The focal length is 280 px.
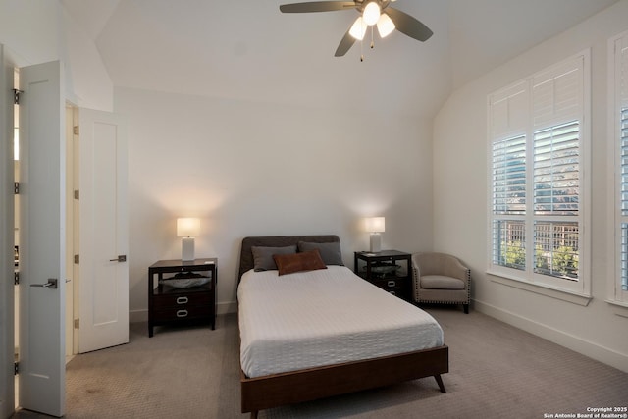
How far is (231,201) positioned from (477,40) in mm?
3850

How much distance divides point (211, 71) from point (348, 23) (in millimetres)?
1795

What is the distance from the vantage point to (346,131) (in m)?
4.55

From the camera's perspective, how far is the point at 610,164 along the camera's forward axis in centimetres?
259

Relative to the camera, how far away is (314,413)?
6.57ft

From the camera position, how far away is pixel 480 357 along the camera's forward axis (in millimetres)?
2740

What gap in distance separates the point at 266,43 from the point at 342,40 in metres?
1.26

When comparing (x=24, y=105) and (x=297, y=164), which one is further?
(x=297, y=164)

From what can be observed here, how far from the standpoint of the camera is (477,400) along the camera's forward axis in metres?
2.12

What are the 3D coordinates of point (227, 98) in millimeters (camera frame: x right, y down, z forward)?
(-1231, -1571, 4016)

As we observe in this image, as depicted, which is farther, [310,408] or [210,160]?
[210,160]

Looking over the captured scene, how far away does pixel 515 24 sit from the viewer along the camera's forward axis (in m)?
3.15

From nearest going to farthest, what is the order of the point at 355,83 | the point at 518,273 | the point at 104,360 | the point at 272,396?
the point at 272,396
the point at 104,360
the point at 518,273
the point at 355,83

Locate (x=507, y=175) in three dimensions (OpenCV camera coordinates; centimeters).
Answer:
(246, -44, 360)

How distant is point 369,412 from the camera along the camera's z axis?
6.57 ft

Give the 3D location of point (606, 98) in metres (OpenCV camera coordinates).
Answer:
(2.72, -1.03, 2.63)

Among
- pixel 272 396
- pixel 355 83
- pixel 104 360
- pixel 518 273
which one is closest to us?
pixel 272 396

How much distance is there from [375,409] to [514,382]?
125cm

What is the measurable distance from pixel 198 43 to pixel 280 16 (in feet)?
3.35

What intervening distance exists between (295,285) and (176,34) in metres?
3.16

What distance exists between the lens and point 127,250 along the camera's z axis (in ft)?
10.1

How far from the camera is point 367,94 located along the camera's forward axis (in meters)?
4.33

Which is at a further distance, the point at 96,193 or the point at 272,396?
the point at 96,193
